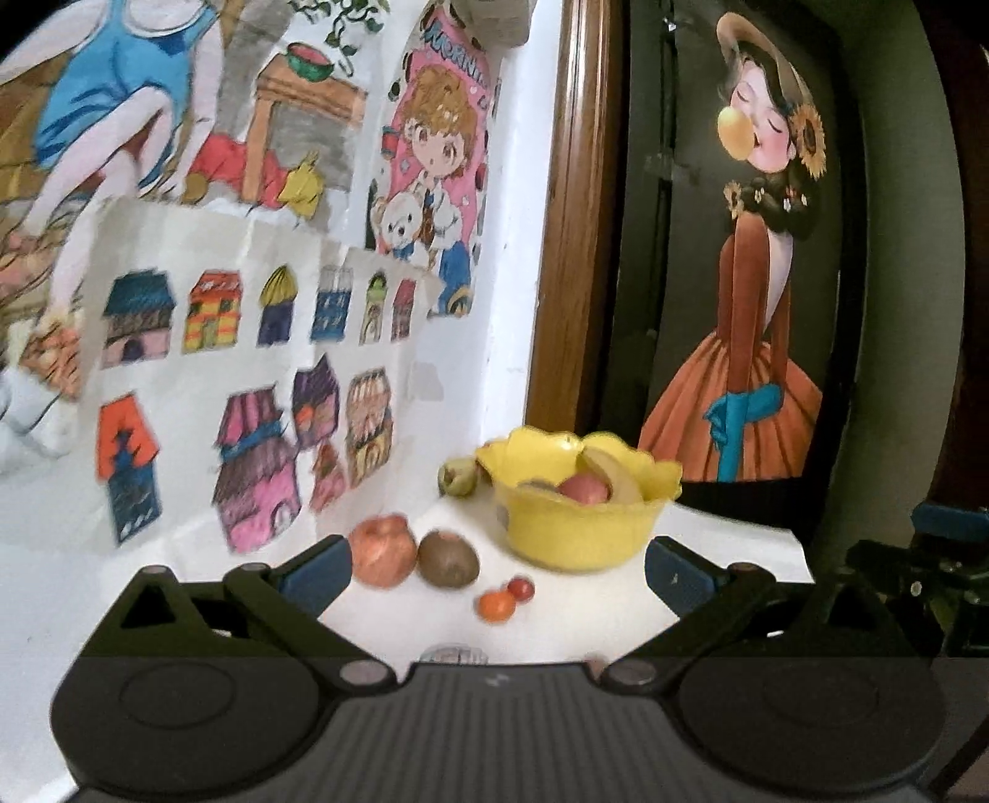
Query: Distance of the yellow bowl near (554, 530) relative to the painted girl near (736, 414)? Measure in millimetres.
Result: 780 mm
Query: Do you know how wide the yellow bowl near (554, 530) is? Measure in millimetres.
Result: 163 mm
Query: For a two-finger grasp, how wide is the kiwi near (448, 561)? Measure in millimetres.
Result: 54 mm
Query: How far into the scene is the kiwi near (448, 561), counting from the camera? Measure in millimetres.
Result: 392 mm
Query: Of the yellow bowl near (554, 530) and the painted girl near (736, 414), which has the smaller depth?
Result: the yellow bowl
